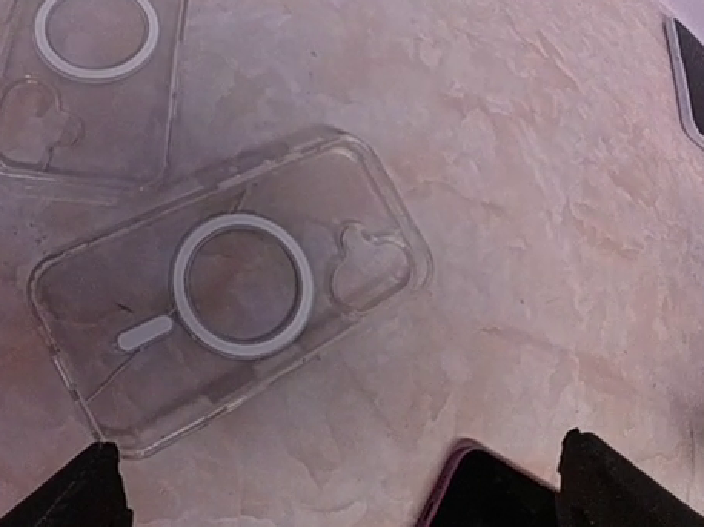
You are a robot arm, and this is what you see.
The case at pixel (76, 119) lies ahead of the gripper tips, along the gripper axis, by 0.13 m.
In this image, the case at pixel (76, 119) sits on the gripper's left.
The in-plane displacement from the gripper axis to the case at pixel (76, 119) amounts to 0.10 m to the left and 0.03 m up.
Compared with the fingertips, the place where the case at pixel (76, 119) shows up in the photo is higher.
